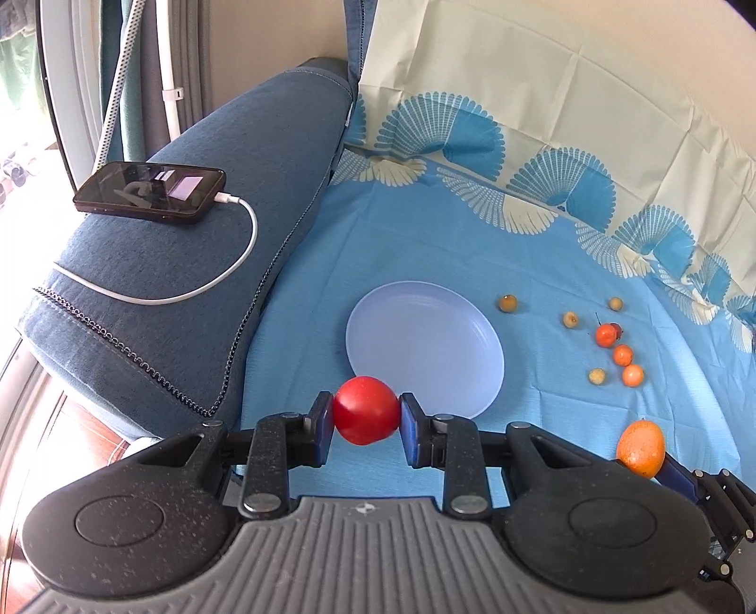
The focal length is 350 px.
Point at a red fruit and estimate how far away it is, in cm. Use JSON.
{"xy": [366, 408], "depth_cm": 13.5}
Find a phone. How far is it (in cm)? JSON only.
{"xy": [158, 192], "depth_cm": 26.3}
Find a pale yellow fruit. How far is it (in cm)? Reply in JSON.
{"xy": [597, 376], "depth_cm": 42.4}
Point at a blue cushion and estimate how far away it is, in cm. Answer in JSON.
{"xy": [274, 139], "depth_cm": 39.5}
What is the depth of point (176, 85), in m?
0.539
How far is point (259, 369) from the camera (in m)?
0.335
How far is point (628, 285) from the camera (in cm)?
57.9
